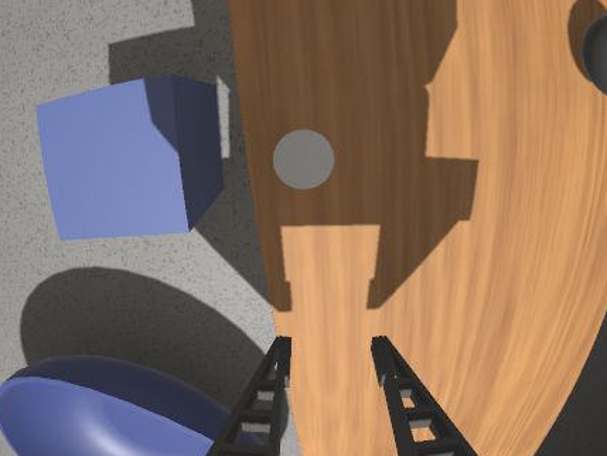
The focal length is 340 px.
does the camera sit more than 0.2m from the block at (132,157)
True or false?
False.
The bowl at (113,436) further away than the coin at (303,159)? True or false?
True.
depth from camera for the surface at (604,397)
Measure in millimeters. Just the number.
1346
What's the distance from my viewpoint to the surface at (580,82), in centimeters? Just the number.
11
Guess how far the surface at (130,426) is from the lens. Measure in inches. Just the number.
6
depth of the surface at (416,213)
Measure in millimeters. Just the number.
124
